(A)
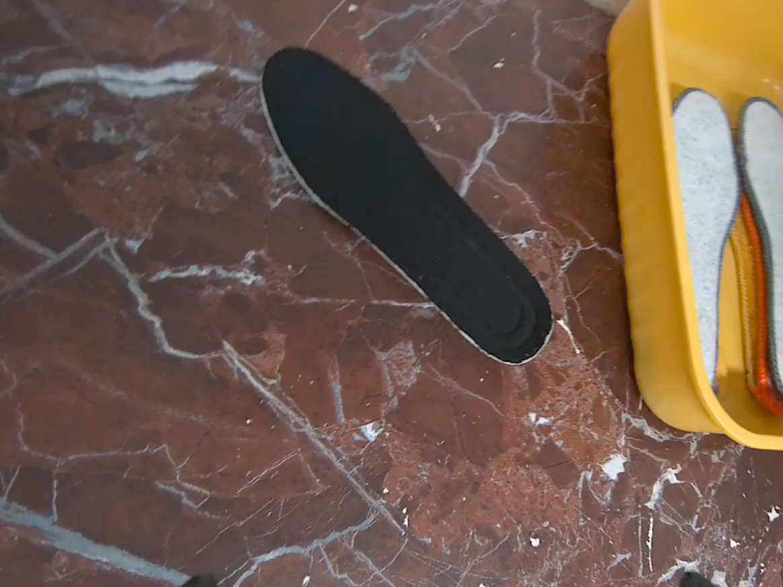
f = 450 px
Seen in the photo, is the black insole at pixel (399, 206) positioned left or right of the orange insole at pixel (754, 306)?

left

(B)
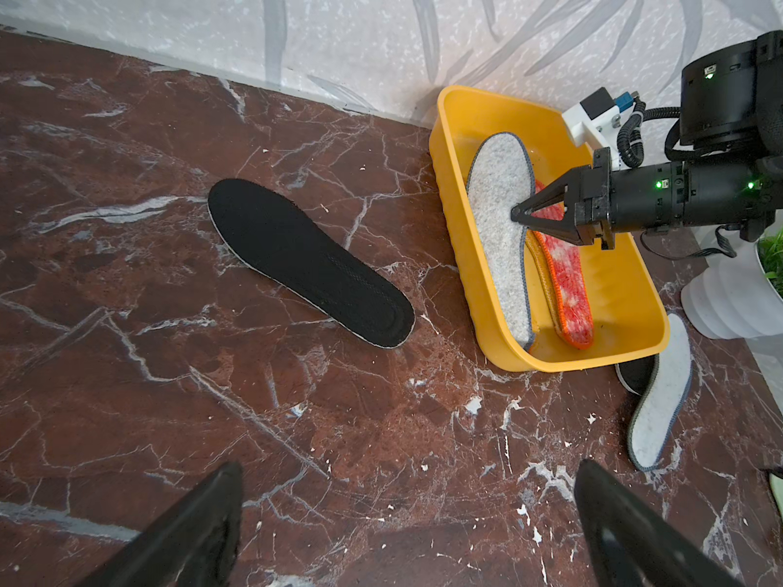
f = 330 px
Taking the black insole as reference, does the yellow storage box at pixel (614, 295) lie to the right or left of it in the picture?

right

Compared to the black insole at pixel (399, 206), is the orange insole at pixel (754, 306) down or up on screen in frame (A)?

down

